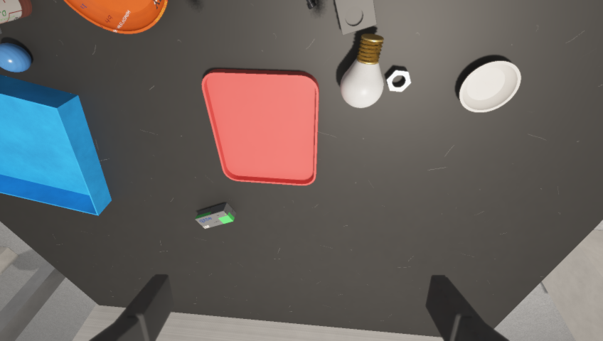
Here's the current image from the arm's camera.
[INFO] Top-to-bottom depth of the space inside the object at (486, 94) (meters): 0.011
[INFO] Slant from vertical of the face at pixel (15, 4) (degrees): 0
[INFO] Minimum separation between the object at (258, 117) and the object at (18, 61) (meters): 0.242
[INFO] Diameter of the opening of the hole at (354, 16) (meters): 0.019
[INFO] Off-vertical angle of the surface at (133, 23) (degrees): 57
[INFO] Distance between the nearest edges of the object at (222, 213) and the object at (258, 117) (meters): 0.081
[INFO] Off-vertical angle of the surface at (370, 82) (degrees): 56
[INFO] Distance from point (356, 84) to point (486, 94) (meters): 0.177
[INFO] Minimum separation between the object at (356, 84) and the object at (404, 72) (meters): 0.008
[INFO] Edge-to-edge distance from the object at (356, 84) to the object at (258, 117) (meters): 0.031
